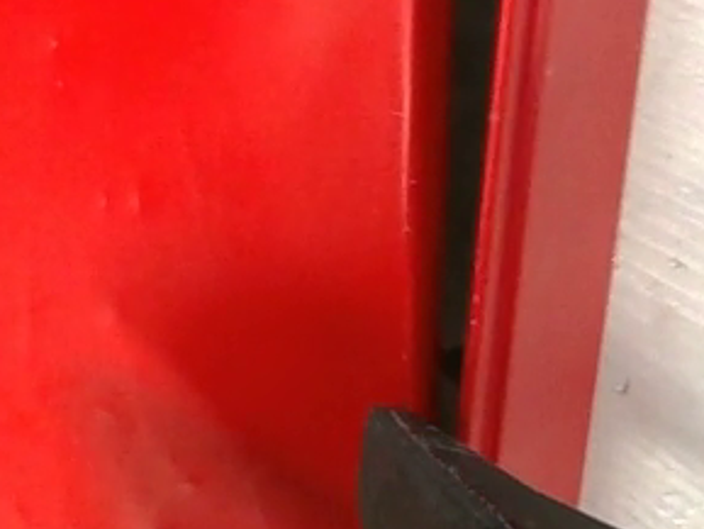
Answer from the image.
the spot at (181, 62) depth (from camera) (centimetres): 16.2
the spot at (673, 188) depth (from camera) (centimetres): 19.9
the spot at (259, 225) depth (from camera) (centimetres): 15.9
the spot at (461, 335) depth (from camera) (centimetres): 16.2
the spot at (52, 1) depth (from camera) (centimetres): 17.0
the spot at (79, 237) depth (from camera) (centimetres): 17.3
